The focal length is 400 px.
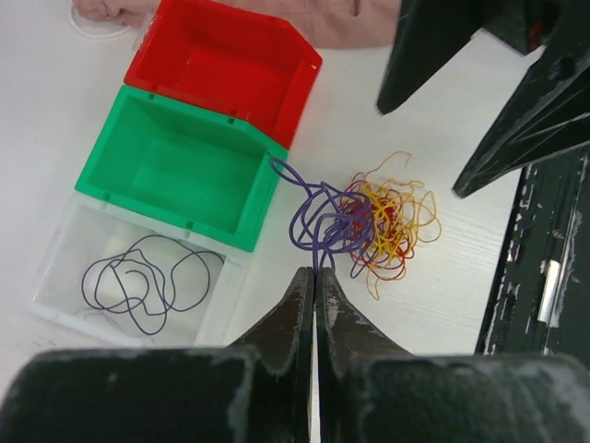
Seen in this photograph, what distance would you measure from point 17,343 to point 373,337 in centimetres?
51.2

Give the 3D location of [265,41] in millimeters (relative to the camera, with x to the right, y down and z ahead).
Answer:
(-32, -204, 454)

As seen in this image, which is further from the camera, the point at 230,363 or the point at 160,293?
the point at 160,293

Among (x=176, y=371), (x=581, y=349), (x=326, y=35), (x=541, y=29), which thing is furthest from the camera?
(x=326, y=35)

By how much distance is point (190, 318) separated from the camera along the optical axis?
1.471ft

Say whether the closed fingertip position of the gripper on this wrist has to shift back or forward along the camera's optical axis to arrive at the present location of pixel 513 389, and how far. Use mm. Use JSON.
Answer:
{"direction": "back", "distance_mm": 119}

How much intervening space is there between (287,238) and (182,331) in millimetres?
154

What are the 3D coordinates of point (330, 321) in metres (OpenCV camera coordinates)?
(0.008, 0.023, 0.090)

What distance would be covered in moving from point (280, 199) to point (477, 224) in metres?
0.23

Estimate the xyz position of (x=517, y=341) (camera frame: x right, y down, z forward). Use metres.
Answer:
(0.244, 0.132, 0.418)

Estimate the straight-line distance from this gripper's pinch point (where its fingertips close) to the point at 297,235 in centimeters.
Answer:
30.9

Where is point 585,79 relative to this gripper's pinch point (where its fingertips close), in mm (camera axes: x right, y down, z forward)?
(122, -82, 19)

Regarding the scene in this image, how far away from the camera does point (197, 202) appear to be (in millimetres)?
472

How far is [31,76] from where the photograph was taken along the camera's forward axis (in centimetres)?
52.2

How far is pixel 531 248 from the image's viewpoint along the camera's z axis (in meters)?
0.43

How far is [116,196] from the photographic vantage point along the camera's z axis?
0.40 metres

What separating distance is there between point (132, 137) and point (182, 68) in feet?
0.38

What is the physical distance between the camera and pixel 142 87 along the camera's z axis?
419 mm

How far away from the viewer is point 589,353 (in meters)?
0.41

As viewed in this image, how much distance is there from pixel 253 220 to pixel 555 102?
1.006 feet

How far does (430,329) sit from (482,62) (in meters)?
0.33

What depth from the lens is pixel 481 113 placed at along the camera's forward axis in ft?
1.54

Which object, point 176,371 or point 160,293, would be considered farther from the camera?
point 160,293

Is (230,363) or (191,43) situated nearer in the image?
(230,363)

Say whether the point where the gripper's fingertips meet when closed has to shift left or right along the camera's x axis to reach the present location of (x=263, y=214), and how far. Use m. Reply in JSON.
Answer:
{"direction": "left", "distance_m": 0.041}

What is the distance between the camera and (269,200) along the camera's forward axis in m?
0.44

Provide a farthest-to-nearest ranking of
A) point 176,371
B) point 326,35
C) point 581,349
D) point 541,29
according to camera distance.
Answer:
point 326,35 > point 581,349 > point 541,29 > point 176,371
